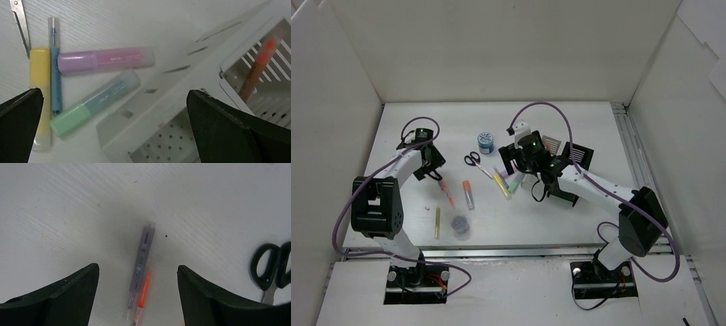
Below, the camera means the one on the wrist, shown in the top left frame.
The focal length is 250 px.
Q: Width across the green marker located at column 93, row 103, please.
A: The green marker located at column 93, row 103: about 2.3 cm.
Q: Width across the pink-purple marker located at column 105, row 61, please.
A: The pink-purple marker located at column 105, row 61: about 2.6 cm.
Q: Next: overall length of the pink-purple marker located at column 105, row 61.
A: Looks like 11.7 cm.
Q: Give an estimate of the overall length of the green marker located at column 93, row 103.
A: Around 11.6 cm long.
